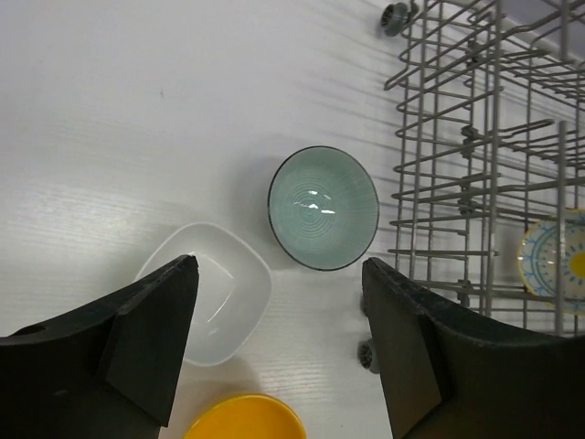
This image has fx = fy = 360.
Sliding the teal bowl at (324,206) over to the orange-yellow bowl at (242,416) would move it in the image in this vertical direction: down.
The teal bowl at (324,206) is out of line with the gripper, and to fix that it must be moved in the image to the left.
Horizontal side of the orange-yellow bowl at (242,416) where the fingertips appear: right
